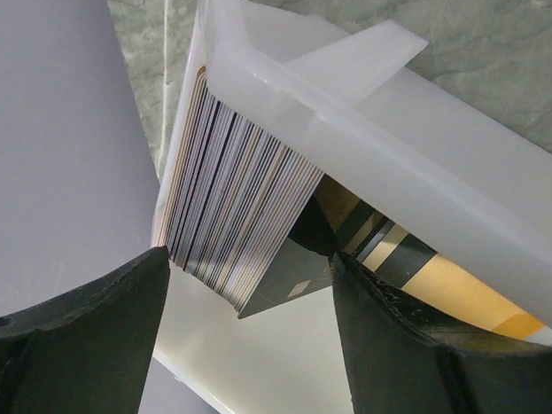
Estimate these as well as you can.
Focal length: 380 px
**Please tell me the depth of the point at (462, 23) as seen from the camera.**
about 11.3 centimetres

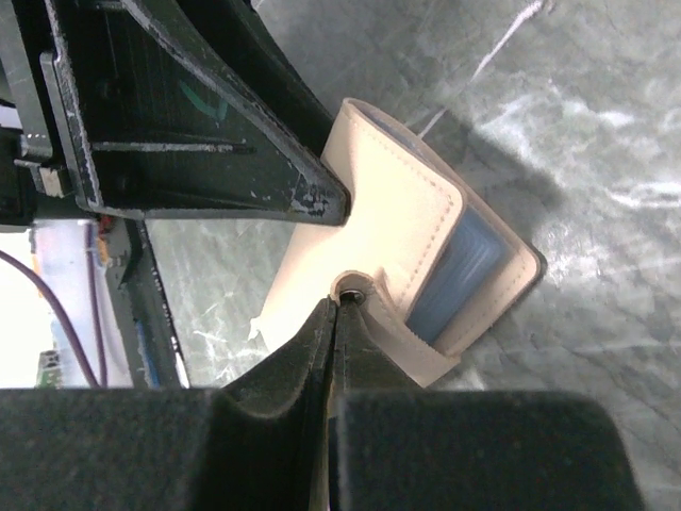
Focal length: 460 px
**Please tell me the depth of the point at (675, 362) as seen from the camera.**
about 10.6 centimetres

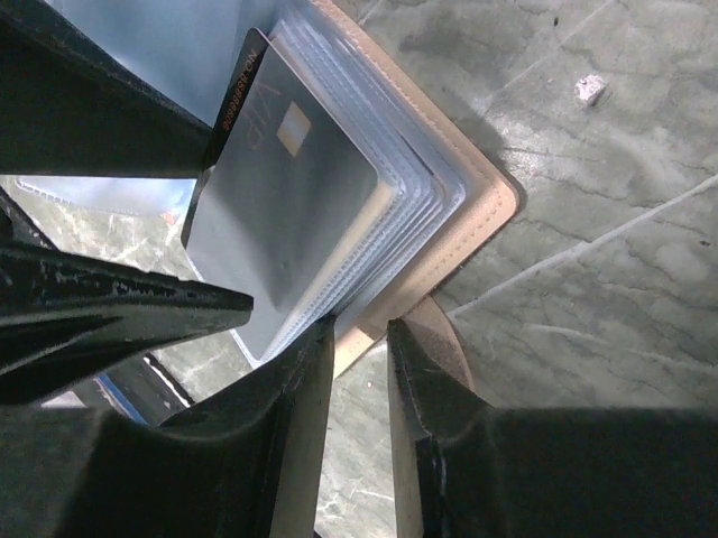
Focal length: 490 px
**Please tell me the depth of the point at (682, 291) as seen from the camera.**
about 10.1 centimetres

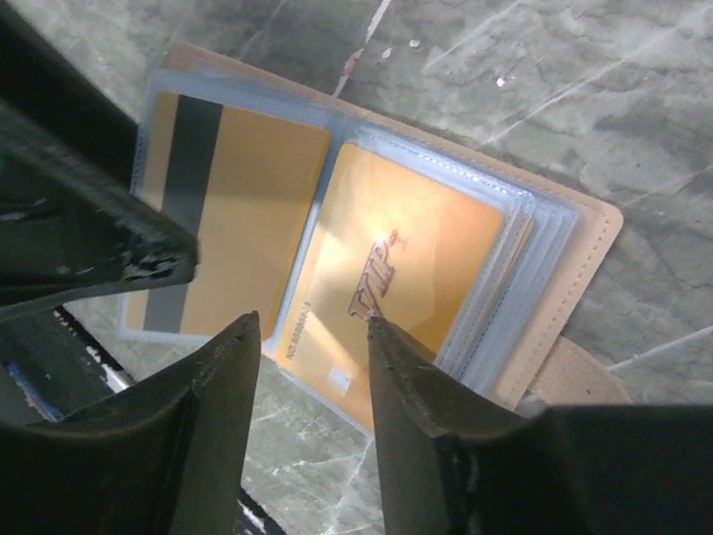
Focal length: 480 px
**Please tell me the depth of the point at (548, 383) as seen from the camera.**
about 15.7 centimetres

